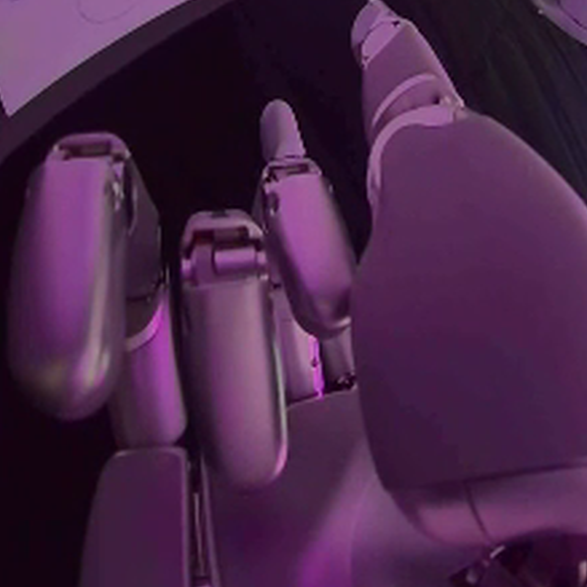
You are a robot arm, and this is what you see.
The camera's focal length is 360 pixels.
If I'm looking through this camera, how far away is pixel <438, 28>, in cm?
88.9 cm
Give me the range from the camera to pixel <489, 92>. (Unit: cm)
97.3 cm
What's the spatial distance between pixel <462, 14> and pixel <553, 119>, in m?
0.615 m
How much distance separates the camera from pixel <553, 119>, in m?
1.183 m
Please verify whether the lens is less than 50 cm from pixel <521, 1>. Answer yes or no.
no
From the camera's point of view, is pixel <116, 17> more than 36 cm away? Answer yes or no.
no
